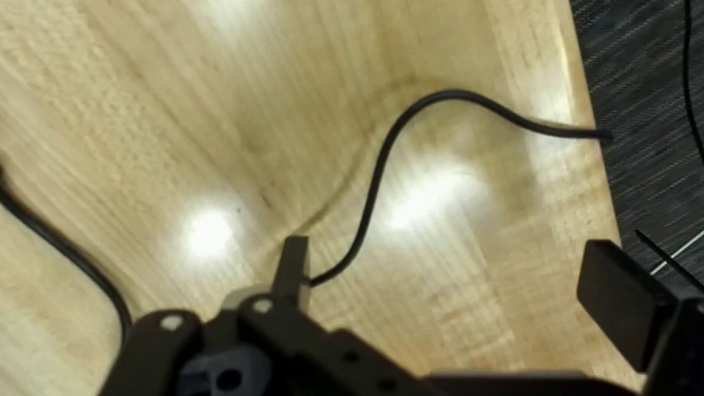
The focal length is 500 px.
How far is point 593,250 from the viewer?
151 millimetres

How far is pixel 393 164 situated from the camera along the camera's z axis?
16.8 cm

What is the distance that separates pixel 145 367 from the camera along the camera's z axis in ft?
0.30

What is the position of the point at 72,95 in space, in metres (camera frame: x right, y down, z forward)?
(-0.084, -0.031, 0.149)

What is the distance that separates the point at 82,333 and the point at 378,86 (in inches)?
5.62

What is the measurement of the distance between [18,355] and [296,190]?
0.416ft

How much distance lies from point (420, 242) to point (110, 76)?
0.377ft

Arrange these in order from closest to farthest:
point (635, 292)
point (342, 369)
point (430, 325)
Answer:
point (342, 369)
point (635, 292)
point (430, 325)

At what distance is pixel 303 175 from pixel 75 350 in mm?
114

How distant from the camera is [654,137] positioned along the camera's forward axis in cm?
130.3

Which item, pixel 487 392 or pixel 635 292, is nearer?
pixel 487 392

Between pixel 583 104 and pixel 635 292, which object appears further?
pixel 583 104

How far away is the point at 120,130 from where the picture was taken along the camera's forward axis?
0.508 feet

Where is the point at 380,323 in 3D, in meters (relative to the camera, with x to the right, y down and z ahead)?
(0.011, 0.050, 0.197)

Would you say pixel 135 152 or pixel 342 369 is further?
pixel 135 152

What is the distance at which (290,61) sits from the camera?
150 mm

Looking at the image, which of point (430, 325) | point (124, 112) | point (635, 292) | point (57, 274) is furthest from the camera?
point (430, 325)

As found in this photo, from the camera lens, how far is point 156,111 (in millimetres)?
153

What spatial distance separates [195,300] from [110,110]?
7.4 cm

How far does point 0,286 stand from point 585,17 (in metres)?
1.27

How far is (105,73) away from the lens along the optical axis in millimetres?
147

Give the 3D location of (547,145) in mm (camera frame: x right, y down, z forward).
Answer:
(67, -18, 169)

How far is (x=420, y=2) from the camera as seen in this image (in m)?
0.15
